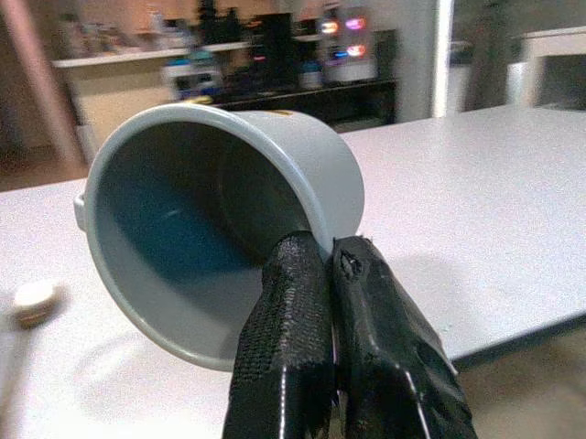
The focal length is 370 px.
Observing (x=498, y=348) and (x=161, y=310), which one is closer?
(x=161, y=310)

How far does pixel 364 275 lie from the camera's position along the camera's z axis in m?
0.073

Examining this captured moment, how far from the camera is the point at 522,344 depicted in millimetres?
262

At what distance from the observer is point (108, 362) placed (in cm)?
28.1

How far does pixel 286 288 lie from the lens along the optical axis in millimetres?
68

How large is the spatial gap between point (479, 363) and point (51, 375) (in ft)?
1.012

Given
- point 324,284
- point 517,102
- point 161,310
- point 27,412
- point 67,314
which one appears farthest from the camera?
point 517,102

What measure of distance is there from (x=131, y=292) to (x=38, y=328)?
0.276 m

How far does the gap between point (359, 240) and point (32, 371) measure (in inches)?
12.26

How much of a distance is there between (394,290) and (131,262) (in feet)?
0.288

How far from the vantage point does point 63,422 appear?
242 mm

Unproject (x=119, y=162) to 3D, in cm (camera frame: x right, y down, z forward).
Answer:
(-5.0, -1.6, 10.6)

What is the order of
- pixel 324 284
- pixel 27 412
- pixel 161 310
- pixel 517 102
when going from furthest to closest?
pixel 517 102 → pixel 27 412 → pixel 161 310 → pixel 324 284

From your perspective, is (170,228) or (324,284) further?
(170,228)

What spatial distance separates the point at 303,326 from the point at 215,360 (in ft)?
0.195

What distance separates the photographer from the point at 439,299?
30.4cm

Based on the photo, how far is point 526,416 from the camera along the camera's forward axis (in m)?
0.834

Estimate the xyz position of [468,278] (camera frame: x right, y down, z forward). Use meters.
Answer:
(0.151, 0.052, 0.325)

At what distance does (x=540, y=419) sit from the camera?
32.52 inches

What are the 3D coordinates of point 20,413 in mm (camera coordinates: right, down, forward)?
(-184, 130, 250)

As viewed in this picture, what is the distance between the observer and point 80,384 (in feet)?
0.878

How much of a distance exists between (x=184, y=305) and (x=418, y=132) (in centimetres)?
84.2

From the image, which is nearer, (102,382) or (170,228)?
(170,228)
